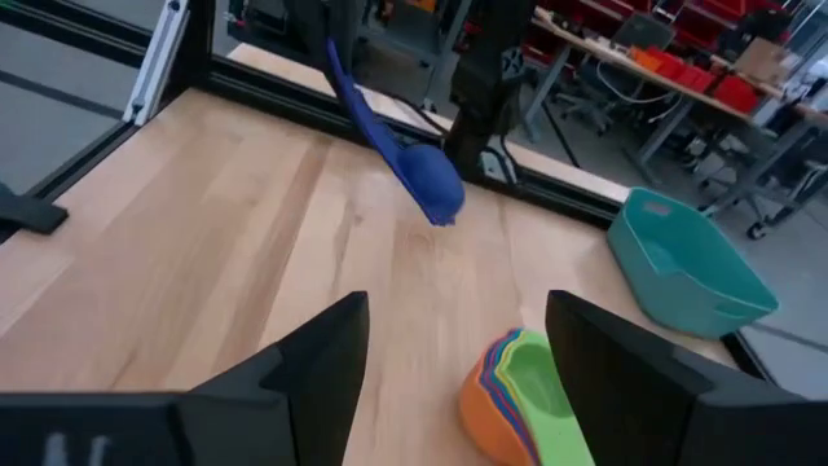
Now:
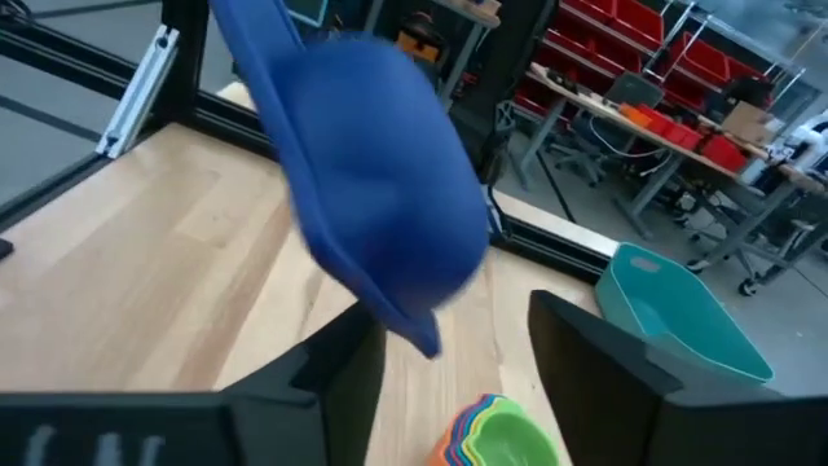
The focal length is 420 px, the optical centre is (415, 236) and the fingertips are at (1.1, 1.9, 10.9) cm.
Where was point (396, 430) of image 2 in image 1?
[429, 360]
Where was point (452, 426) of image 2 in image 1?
[484, 355]
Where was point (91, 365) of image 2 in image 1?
[155, 316]
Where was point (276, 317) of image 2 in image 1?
[311, 268]
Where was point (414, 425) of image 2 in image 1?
[446, 355]
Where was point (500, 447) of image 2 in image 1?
[529, 372]
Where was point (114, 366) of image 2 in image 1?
[175, 315]
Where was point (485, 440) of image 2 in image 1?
[516, 367]
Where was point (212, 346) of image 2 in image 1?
[258, 294]
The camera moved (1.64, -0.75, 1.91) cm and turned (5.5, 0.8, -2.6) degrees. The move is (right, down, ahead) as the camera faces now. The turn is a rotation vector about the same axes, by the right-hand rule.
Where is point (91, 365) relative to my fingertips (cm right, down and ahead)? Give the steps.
In image 1: (155, 316)
Lens distortion: small
Without the rotation = (155, 316) rotated by (-5.5, -0.8, 2.6) degrees = (137, 347)
Shift in x = 137 - 91 = 46 px
Pixels from centre = 137 - 415 = -278 px
Depth = (focal length * move right - pixels from centre * move ahead) / shift = (420 * 1.64 - (-278) * 1.91) / 46 = (688.8 - (-530.98)) / 46 = 1219.78 / 46 = 26.5 cm
Right of the camera ≈ -20.7 cm
Down from the camera ≈ 8.3 cm
From the fingertips = (right, down, depth) - fingertips = (-20.7, 8.3, 26.5) - (1.1, 1.9, 10.9) = (-21.8, 6.4, 15.6) cm
Would closing now pinch that exact spot? no
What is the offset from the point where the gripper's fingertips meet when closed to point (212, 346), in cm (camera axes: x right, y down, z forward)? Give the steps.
In image 1: (258, 294)
Lens distortion: small
Without the rotation = (258, 294) rotated by (-5.5, -0.8, 2.6) degrees = (245, 329)
Shift in x = 245 - 212 = 33 px
Pixels from centre = 245 - 415 = -170 px
Depth = (focal length * move right - pixels from centre * move ahead) / shift = (420 * 1.64 - (-170) * 1.91) / 33 = (688.8 - (-324.7)) / 33 = 1013.5 / 33 = 30.7 cm
Right of the camera = (x - centre x) * depth / focal length = (212 - 415) * 30.7 / 420 = -14.8 cm
Down from the camera = (y - centre y) * depth / focal length = (346 - 236) * 30.7 / 420 = 8.0 cm
From the fingertips = (right, down, depth) - fingertips = (-14.8, 8.0, 30.7) - (1.1, 1.9, 10.9) = (-15.9, 6.1, 19.8) cm
Would closing now pinch that exact spot? no
